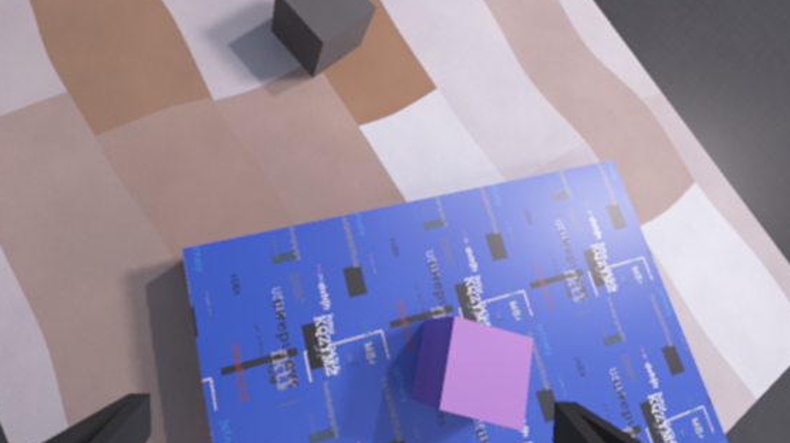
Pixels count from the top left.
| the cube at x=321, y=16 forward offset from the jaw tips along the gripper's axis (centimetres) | 12 |
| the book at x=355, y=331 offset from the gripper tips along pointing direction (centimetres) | 8 |
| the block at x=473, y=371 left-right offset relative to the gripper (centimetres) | right by 4 |
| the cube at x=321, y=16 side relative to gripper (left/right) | left |
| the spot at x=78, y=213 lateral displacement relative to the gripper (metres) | left by 0.11 |
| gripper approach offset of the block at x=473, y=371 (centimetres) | 6 |
